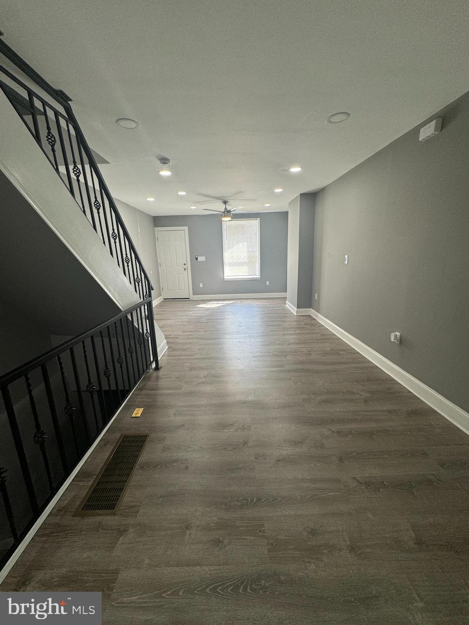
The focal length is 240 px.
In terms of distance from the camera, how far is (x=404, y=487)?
1.50 m

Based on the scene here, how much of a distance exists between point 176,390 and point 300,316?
373 cm

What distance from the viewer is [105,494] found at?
1.49 meters

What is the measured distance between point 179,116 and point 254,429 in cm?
270

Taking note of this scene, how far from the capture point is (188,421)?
2.13 metres

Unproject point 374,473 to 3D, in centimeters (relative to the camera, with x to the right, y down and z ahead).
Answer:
(92, 105, 159)

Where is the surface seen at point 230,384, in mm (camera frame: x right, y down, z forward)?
(-44, 807, 2738)

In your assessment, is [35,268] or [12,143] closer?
[12,143]

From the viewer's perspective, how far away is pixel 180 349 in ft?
12.6

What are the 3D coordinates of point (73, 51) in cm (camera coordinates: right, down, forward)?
(-93, -151, 141)

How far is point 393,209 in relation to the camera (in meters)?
2.75

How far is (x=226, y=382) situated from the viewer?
2.78 metres

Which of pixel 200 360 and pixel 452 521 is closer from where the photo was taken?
pixel 452 521

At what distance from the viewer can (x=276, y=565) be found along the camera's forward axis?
113cm

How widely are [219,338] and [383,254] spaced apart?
2.71 meters

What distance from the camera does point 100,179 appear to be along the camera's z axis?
212cm

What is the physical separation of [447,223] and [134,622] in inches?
126

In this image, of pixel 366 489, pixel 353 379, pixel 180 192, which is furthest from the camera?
pixel 180 192

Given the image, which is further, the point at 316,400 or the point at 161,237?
the point at 161,237

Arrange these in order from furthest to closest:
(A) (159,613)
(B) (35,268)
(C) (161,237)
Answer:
(C) (161,237)
(B) (35,268)
(A) (159,613)

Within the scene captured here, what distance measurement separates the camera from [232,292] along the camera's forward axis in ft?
25.7

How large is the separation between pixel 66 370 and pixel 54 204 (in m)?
3.10

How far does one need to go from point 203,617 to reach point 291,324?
4.31 metres
